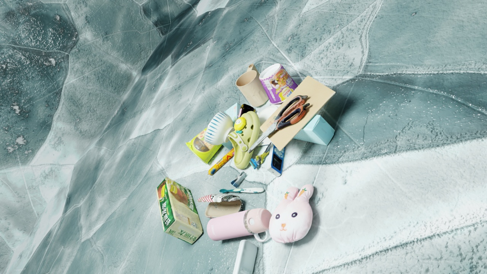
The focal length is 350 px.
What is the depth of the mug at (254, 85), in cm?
124.7
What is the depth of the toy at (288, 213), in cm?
84.9
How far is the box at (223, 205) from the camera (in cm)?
105.7
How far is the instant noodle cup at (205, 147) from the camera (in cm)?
128.2
